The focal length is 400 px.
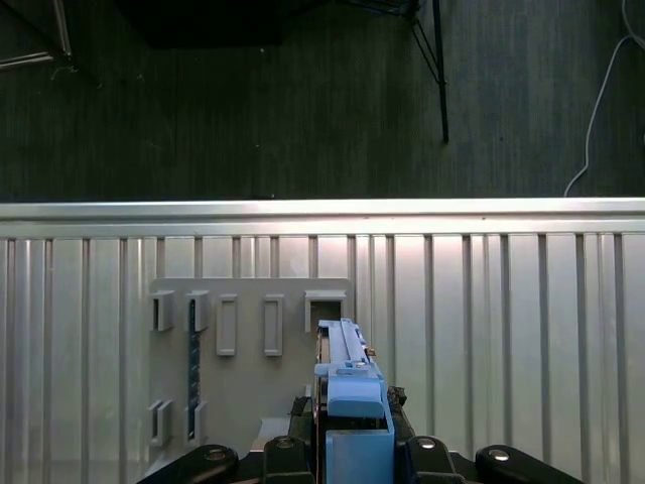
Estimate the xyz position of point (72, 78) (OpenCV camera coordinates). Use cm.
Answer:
(-78.7, -53.6, 124.8)

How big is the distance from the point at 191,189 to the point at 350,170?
1.619 ft

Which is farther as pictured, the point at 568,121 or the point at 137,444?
the point at 568,121

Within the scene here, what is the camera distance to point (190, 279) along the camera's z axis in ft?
1.328

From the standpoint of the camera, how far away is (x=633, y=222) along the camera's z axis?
0.413 meters

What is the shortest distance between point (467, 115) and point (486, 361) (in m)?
1.020

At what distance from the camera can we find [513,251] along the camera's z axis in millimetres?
413

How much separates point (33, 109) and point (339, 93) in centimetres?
96.5

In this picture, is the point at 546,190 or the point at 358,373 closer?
the point at 358,373

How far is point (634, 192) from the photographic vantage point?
4.046ft

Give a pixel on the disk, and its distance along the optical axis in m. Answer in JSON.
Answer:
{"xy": [348, 376], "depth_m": 0.144}

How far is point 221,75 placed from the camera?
1245 millimetres

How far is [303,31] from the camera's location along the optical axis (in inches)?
49.08

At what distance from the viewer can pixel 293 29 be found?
49.07 inches

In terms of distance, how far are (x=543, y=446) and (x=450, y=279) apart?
19.7 centimetres

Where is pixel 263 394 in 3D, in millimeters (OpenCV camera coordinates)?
(-58, 148, 400)

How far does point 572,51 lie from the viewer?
4.092 feet

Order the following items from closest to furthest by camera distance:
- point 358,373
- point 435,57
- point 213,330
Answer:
point 358,373, point 213,330, point 435,57
